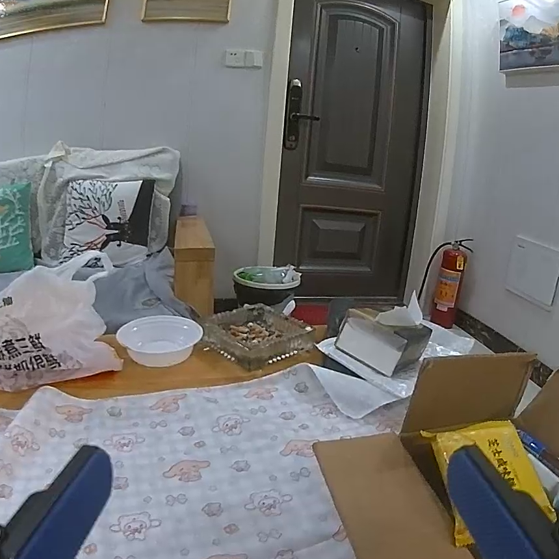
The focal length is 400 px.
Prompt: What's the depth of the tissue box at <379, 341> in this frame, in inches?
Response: I'd say 21.1 inches.

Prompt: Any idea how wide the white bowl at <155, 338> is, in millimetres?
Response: Maybe 131 millimetres.

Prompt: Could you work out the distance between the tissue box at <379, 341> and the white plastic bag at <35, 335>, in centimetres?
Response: I get 45.9 centimetres.

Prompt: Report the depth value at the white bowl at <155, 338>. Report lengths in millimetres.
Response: 631 millimetres from the camera.

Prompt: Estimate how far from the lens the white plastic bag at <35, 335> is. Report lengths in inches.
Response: Roughly 17.2 inches.

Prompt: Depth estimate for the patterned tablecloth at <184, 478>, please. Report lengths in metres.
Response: Approximately 0.388 metres.

